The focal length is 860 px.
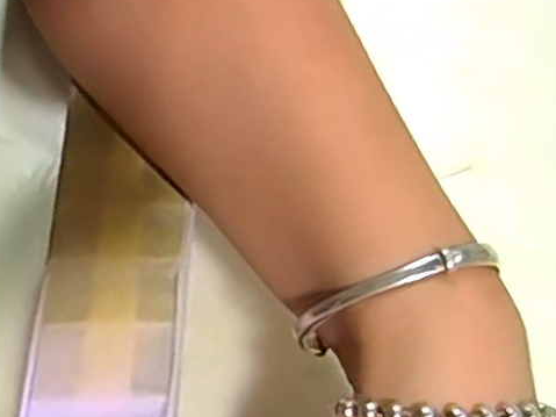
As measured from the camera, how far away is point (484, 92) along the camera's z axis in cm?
42.5

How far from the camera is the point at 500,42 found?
418 mm

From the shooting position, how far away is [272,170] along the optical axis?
0.209 m

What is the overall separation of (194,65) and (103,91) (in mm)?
41

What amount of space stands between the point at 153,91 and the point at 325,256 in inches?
2.75

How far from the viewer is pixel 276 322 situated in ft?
0.973

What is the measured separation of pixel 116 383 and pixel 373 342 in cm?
7.4

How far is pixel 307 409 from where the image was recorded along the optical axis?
0.278 m

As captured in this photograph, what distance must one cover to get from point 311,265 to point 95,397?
2.55 inches

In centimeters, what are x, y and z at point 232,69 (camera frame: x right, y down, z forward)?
(-1.1, -3.6, 21.8)

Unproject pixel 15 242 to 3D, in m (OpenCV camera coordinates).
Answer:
(-0.091, 0.011, 0.315)

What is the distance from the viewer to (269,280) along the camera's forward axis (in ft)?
0.742

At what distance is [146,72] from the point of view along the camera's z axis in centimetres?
23.4

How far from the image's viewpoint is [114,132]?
0.265 metres

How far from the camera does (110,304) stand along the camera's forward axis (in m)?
0.237

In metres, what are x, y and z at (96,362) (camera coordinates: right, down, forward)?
(-0.045, 0.038, 0.228)
